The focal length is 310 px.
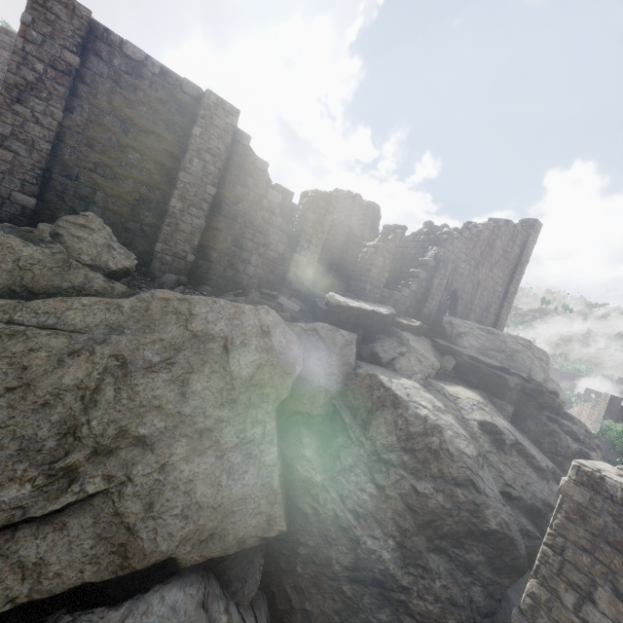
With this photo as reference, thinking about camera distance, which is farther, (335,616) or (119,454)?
(335,616)

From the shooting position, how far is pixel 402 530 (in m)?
7.50

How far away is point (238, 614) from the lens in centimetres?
695

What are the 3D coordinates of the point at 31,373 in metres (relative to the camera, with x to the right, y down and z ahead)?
(-5.82, 1.28, 6.47)

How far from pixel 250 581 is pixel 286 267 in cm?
1096

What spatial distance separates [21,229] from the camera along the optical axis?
314 inches

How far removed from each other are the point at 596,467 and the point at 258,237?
12.3 m

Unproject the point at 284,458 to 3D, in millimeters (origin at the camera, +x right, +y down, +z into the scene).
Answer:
(-720, 3939, 8375)

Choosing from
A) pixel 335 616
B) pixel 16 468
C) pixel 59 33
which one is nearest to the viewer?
pixel 16 468

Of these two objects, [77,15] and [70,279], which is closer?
[70,279]

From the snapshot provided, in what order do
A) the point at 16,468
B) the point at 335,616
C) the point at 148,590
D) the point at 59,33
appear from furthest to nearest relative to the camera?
the point at 59,33
the point at 335,616
the point at 148,590
the point at 16,468

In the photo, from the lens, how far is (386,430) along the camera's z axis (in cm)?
880

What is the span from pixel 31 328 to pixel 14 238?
2.71 metres

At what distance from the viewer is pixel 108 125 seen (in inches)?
392

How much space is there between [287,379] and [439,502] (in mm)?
4753

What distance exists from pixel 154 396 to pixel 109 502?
7.04 feet

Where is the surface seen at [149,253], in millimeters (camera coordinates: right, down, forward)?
(-5874, -2099, 11289)

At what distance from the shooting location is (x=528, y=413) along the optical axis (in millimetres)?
15203

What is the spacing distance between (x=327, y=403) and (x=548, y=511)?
7.90 m

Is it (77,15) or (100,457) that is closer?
(100,457)

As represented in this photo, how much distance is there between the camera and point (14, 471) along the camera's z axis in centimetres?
589

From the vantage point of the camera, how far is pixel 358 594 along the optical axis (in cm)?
745

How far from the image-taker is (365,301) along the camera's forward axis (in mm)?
16422
